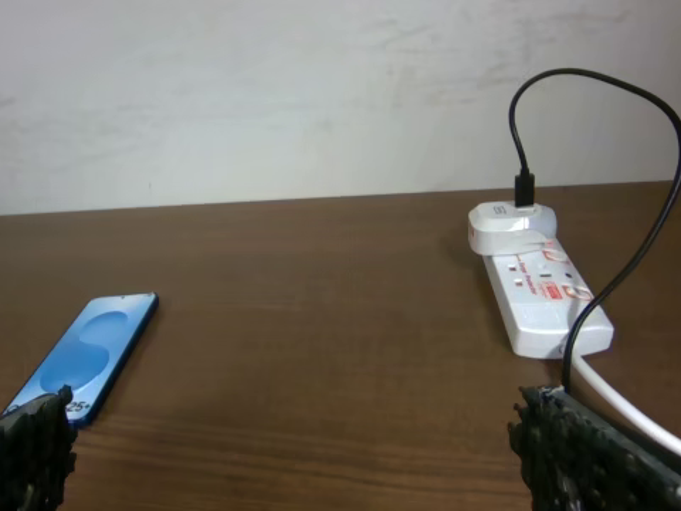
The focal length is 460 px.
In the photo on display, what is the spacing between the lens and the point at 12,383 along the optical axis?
1.166ft

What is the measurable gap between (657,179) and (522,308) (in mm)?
354

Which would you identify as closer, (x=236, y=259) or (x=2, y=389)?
(x=2, y=389)

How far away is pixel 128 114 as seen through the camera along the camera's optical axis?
596 millimetres

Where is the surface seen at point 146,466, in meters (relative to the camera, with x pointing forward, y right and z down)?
(0.283, -0.124, 0.136)

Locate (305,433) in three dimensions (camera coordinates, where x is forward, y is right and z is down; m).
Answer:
(0.300, -0.023, 0.116)

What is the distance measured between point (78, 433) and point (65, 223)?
0.663 m

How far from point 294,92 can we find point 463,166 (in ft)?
0.758

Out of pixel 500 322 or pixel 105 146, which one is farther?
pixel 105 146

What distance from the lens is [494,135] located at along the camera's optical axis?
57.6cm

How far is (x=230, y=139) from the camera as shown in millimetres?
604

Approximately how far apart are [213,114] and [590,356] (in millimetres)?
494

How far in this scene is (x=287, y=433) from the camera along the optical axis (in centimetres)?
30.0

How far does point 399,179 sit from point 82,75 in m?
0.442

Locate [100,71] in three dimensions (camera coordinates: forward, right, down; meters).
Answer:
(0.571, -0.316, -0.242)

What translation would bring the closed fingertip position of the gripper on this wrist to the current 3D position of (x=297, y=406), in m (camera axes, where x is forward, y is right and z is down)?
(0.226, -0.020, 0.071)

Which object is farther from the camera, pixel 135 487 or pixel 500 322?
pixel 500 322

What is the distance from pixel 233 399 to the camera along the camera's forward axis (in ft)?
1.078

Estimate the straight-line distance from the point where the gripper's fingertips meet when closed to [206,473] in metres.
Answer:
0.221

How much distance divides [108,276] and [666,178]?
0.659 metres

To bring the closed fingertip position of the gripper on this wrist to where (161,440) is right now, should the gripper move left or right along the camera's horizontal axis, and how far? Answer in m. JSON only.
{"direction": "left", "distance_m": 0.111}

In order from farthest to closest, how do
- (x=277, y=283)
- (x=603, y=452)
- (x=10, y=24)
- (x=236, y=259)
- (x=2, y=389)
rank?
(x=10, y=24)
(x=236, y=259)
(x=277, y=283)
(x=2, y=389)
(x=603, y=452)

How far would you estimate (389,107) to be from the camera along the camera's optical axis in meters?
0.570

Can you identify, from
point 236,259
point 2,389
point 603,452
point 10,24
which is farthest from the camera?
point 10,24

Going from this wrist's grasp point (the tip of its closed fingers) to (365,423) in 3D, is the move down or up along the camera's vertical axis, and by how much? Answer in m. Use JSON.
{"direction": "down", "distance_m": 0.075}

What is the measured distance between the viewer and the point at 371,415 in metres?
0.310

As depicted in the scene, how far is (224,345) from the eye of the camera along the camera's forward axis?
15.01 inches
